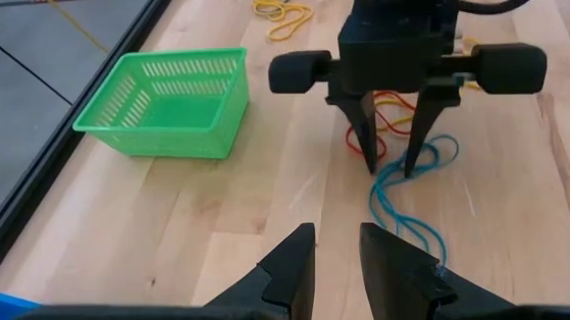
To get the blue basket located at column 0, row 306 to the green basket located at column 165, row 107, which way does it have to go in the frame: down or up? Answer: up
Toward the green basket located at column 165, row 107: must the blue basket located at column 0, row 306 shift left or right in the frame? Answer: right
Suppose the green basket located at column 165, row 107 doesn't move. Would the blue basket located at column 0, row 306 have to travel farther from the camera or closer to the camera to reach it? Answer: farther
